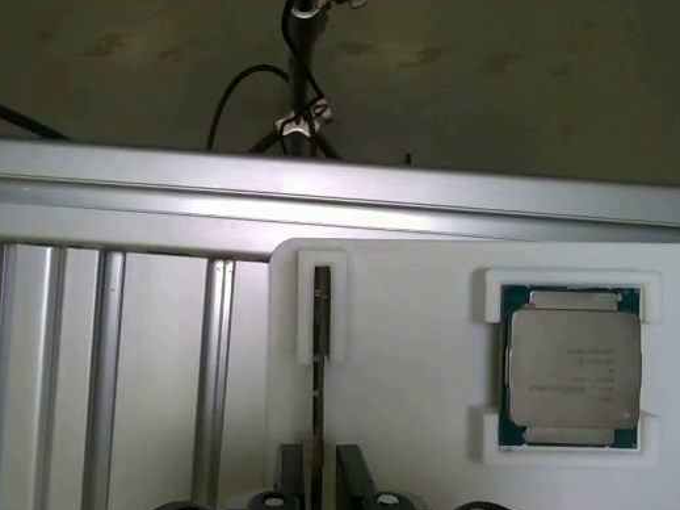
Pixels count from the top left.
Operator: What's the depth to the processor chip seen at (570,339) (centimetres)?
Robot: Close to 16.5 centimeters.
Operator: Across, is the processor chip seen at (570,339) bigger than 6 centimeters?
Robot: No
